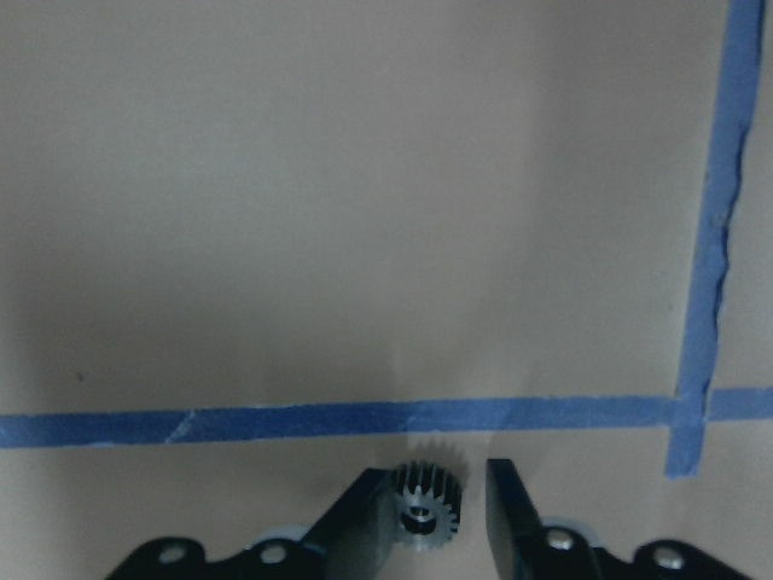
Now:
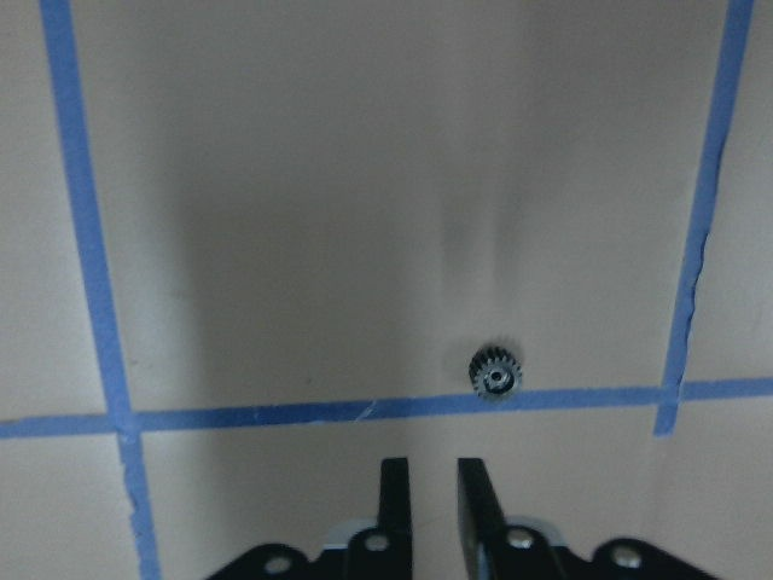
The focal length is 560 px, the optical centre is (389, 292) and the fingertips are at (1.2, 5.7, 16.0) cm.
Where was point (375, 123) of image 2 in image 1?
out of view
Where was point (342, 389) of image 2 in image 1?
[137, 394]
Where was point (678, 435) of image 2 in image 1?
[705, 477]
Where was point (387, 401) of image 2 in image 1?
[213, 413]
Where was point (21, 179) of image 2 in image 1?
out of view
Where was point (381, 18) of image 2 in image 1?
out of view
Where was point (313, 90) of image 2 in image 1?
out of view
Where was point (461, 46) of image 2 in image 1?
out of view
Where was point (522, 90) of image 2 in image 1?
out of view
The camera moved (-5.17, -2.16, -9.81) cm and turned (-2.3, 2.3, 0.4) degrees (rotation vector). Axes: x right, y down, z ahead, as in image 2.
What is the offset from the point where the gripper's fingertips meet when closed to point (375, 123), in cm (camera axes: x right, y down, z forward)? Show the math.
Same point in image 1: out of view, so can't triangulate
Depth by eye ≈ 21.1 cm
Right of the camera = (x - centre x) × depth / focal length = (375 - 389) × 21.1 / 560 = -0.5 cm
Down from the camera = (y - centre y) × depth / focal length = (123 - 292) × 21.1 / 560 = -6.4 cm
From the fingertips = (right, down, depth) - fingertips = (-0.5, -6.4, 21.1) - (1.2, 5.7, 16.0) = (-1.7, -12.1, 5.1) cm
Would closing now pinch that exact spot? no
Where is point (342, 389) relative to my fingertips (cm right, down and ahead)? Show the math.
Same point in image 1: (137, 394)
Lens distortion: small
With the camera's turn undone = (137, 394) rotated by (2.3, -2.3, -0.4) degrees = (112, 374)
Disparity in x = 112 - 342 = -230 px
Pixels from centre = 112 - 389 = -277 px
Depth = (focal length × move right - pixels from centre × move ahead) / disparity = (560 × (-5.17) - (-277) × (-9.81)) / (-230) = (-2895.2 - 2717.37) / (-230) = -5612.57 / (-230) = 24.4 cm
Right of the camera = (x - centre x) × depth / focal length = (342 - 389) × 24.4 / 560 = -2.0 cm
Down from the camera = (y - centre y) × depth / focal length = (389 - 292) × 24.4 / 560 = 4.2 cm
From the fingertips = (right, down, depth) - fingertips = (-2.0, 4.2, 24.4) - (1.2, 5.7, 16.0) = (-3.2, -1.5, 8.4) cm
Would closing now pinch that exact spot? no
